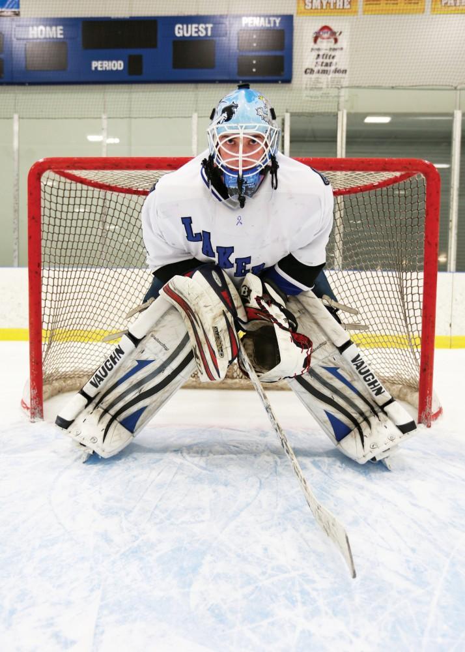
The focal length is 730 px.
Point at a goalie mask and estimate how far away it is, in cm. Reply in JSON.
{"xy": [243, 142], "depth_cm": 235.0}
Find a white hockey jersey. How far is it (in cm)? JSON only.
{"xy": [238, 228], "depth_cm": 245.9}
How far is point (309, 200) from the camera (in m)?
2.455
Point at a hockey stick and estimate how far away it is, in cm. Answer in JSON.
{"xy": [307, 491], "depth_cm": 214.8}
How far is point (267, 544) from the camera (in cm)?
204.5
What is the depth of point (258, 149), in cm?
235.4
